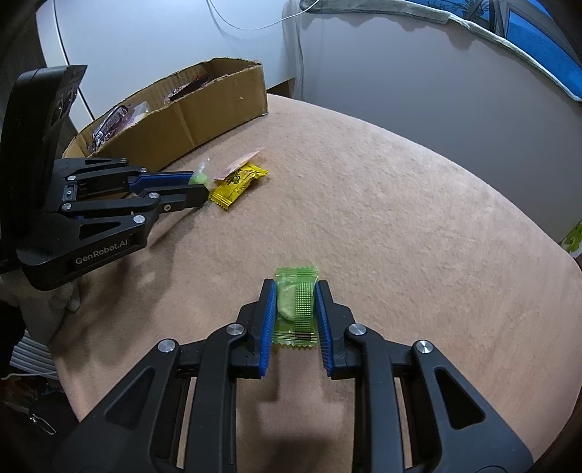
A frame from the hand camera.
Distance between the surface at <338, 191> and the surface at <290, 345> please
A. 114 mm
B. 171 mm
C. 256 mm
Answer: A.
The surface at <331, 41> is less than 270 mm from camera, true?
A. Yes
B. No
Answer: B.
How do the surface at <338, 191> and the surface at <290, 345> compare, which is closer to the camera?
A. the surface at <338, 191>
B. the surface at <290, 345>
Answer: B.
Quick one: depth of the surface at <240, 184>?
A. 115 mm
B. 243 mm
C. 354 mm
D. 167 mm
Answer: D.
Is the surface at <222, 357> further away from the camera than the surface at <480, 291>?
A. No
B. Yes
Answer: A.
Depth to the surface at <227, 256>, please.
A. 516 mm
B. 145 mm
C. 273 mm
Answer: B.
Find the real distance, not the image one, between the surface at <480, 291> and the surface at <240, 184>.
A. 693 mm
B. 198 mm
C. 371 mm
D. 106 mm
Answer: B.
